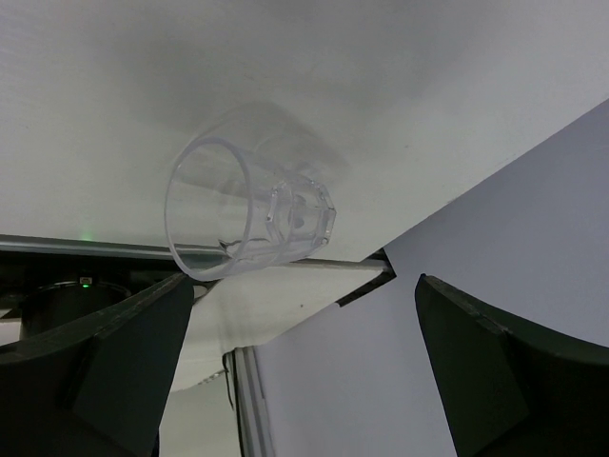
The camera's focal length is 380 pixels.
Q1. distance camera the point at (479, 194)
Give it in meters.
A1. around 0.350 metres

Q2. I'm trying to figure out if the point at (105, 162) or the point at (314, 19) is closer to the camera. Which?
A2. the point at (314, 19)

Q3. What's the camera's distance to the point at (413, 194)? Give it in meters.
A3. around 0.274 metres

Q4. The point at (551, 389) or the point at (539, 244), farther from camera?
A4. the point at (539, 244)

Q5. Please tell me the depth of the point at (519, 176) as seen from the camera. Give it in meters.
A5. around 0.324 metres

Q6. How far is the point at (105, 162) located from the point at (519, 176)? Give it in meters.
A6. around 0.320 metres

Q7. how far is it the point at (314, 19) to the point at (479, 194)
Give it in meters.
A7. around 0.274 metres

